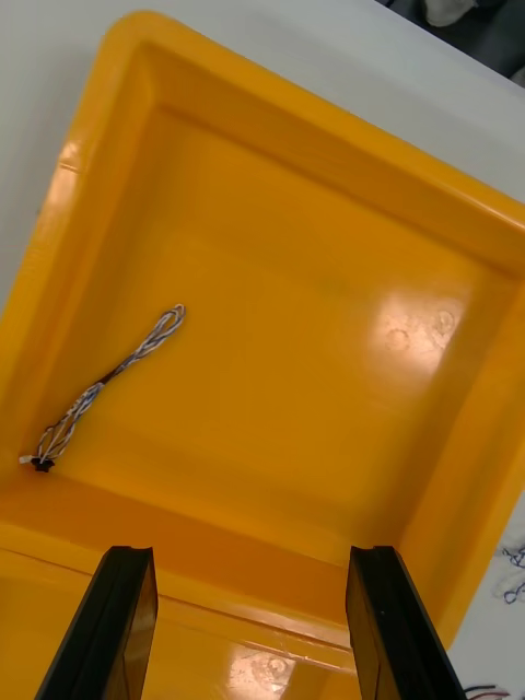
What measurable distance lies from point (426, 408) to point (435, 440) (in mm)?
29

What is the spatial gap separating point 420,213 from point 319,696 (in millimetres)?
399

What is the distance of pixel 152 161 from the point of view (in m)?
0.293

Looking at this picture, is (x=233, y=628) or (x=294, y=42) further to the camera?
(x=294, y=42)

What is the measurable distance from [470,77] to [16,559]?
449mm

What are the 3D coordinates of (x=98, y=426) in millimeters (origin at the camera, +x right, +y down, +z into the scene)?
(-111, 55, 309)

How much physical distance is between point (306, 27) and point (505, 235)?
7.88 inches

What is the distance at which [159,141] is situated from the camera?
292 millimetres

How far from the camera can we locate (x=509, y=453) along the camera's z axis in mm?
306

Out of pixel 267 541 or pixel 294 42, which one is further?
pixel 267 541

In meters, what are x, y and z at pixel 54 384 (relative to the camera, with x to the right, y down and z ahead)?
(-0.139, 0.024, 0.300)

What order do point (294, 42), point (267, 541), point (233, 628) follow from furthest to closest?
point (267, 541) > point (294, 42) > point (233, 628)

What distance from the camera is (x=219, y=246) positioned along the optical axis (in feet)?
1.002

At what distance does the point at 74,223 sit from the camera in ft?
0.782

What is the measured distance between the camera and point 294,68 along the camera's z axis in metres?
0.301

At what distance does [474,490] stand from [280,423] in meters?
0.151

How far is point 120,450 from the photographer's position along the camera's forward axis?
0.313 meters

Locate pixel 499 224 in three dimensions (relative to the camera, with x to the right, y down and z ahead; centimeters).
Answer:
(16.3, -8.3, 28.4)

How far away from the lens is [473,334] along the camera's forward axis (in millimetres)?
341

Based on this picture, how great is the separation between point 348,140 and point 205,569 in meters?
0.282

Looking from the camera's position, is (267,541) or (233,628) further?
(267,541)

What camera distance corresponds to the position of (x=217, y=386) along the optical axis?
1.040 feet

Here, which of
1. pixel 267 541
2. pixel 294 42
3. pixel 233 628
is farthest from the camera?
pixel 267 541
